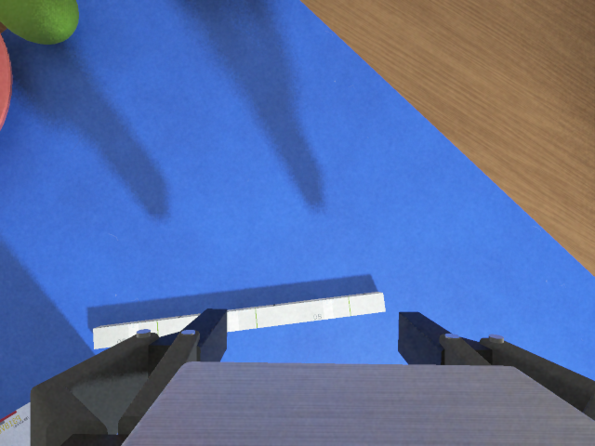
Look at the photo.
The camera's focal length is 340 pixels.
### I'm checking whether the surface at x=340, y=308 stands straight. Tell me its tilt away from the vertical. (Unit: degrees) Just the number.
90

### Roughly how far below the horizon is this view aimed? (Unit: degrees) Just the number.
82

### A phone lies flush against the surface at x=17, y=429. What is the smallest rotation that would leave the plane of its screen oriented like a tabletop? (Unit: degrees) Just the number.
90

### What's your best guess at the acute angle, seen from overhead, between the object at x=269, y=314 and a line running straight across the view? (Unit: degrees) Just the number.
6

